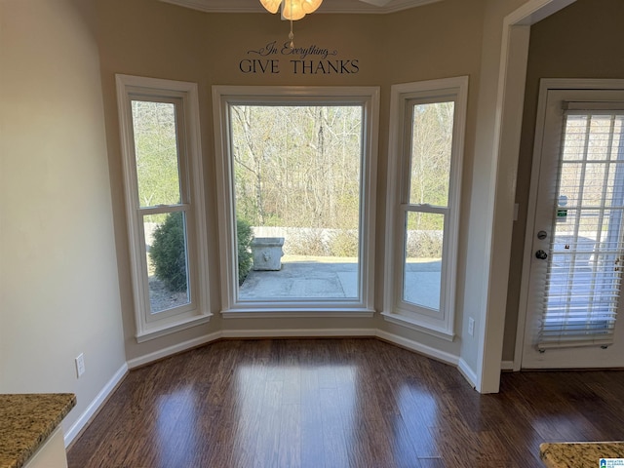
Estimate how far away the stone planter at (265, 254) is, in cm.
347.1
